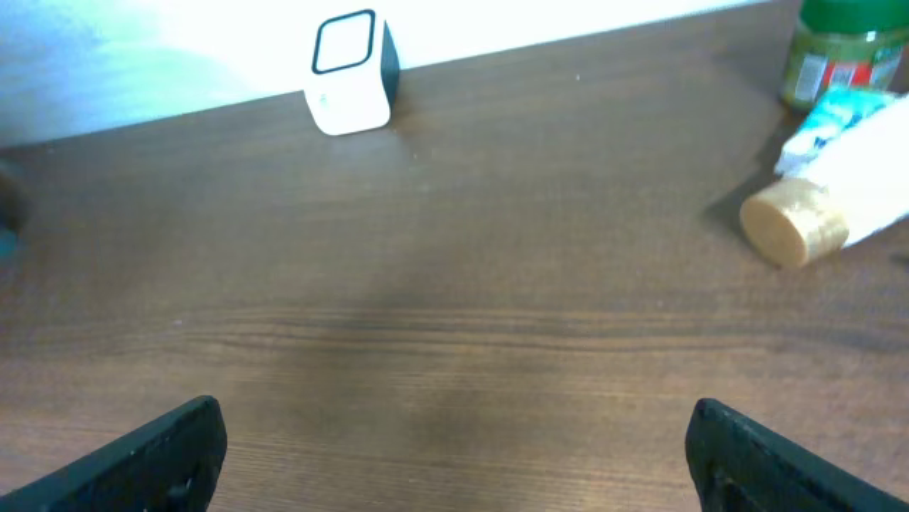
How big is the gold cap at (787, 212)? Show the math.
Real span ≈ 4.5 cm
Edges: (774, 184), (811, 259)
Span in the image = √((811 - 774)² + (259 - 184)²) = 84 px
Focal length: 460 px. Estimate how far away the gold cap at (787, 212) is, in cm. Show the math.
Distance = focal length × real span / span in the image = 460 × 4.5 / 84 = 24.6 cm
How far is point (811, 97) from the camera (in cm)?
34.3
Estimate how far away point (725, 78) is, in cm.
41.2
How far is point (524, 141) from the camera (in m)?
0.43
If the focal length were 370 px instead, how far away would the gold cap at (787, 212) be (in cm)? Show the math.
Distance = focal length × real span / span in the image = 370 × 4.5 / 84 = 19.8 cm
